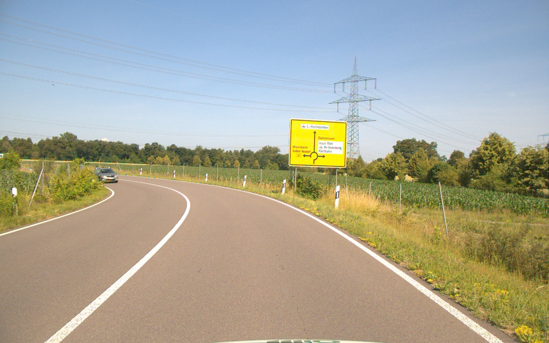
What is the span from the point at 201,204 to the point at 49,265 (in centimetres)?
1327

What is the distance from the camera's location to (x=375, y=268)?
735cm

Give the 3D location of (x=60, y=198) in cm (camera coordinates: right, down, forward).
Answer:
(-967, 126, 2044)

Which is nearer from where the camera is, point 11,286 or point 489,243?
point 11,286

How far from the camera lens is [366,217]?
1581 cm

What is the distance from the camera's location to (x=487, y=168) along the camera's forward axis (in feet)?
191

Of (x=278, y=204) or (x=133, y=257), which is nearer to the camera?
(x=133, y=257)

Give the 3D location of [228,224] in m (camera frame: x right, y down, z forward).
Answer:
(-1.46, 1.53, 13.25)

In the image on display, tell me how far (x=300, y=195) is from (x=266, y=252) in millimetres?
13339

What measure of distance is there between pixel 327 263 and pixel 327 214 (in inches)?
292

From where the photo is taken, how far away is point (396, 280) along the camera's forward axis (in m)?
6.80

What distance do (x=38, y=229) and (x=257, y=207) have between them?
8.87 meters

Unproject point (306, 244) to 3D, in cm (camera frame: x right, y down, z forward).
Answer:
(57, 152, 970)

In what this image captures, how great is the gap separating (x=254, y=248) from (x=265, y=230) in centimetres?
259

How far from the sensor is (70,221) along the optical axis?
1448 centimetres

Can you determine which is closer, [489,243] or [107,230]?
[489,243]

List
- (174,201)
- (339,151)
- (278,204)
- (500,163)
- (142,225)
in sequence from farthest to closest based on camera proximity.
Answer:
(500,163)
(339,151)
(174,201)
(278,204)
(142,225)

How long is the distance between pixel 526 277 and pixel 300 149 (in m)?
19.7

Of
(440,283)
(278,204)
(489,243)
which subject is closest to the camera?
(440,283)

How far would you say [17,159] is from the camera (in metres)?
62.5

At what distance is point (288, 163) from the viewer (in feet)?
86.7

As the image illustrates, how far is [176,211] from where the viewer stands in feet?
57.0

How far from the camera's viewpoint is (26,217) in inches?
585
